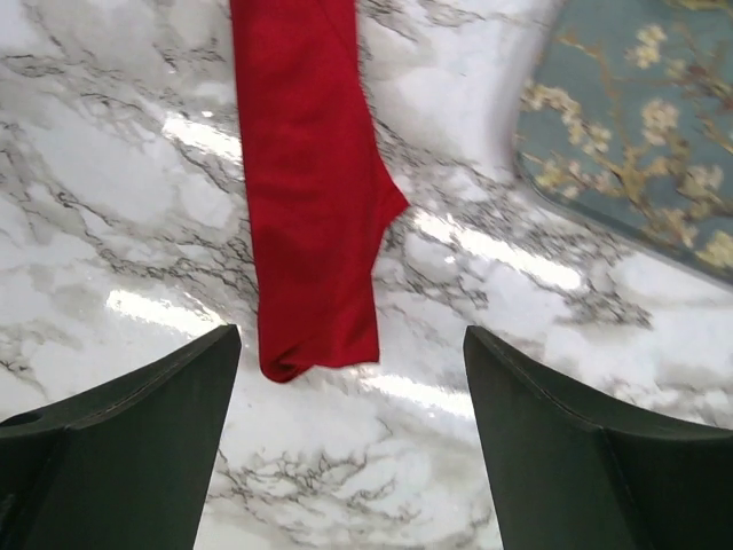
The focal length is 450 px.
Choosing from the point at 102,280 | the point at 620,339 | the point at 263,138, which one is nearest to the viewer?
the point at 263,138

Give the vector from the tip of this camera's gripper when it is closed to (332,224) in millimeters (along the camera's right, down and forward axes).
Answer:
(-13, -48, 84)

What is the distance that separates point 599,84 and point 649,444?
0.895ft

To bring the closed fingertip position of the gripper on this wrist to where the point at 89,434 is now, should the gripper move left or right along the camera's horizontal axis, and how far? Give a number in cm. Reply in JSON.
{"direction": "left", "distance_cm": 3.9}

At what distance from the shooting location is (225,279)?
0.26m

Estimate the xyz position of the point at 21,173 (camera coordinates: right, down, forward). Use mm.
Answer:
(-186, -57, 237)

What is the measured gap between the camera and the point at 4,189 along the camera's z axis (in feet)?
0.78

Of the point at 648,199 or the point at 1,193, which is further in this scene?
the point at 648,199

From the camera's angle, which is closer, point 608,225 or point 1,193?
point 1,193

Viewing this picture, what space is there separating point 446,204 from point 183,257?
15.7 centimetres

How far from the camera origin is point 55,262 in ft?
0.81

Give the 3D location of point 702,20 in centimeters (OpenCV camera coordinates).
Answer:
(19.8, -15.5, 26.5)

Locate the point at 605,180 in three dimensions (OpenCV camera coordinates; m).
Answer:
(0.147, -0.062, 0.277)

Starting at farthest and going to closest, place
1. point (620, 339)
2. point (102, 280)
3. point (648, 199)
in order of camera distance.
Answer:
point (620, 339) → point (648, 199) → point (102, 280)

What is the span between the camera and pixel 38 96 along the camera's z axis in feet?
0.76

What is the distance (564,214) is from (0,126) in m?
0.32

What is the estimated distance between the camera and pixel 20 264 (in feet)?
0.80

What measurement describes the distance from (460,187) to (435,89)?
5.8cm

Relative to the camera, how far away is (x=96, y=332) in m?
0.26

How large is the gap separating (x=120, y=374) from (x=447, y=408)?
20.4 centimetres

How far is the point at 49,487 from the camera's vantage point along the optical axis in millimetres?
63

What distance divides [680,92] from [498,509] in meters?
0.28

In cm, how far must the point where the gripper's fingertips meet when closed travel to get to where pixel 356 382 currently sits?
14.3

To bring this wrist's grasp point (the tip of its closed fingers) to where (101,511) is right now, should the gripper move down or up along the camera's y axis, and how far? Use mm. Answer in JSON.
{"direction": "down", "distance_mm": 20}

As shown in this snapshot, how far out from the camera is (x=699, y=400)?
32.3 cm

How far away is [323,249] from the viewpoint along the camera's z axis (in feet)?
0.77

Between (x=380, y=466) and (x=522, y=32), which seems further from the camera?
(x=380, y=466)
